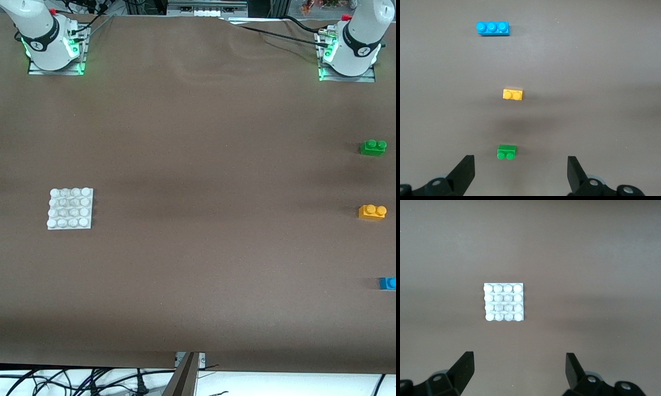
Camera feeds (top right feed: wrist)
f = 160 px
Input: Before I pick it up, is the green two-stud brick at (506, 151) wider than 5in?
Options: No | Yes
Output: No
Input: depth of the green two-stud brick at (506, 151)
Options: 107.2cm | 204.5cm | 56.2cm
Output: 56.2cm
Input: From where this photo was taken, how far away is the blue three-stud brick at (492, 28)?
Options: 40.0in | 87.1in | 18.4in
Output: 18.4in
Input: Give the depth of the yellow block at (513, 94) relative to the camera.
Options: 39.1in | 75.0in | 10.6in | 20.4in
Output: 20.4in
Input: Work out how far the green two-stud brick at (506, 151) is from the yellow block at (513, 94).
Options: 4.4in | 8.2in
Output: 8.2in
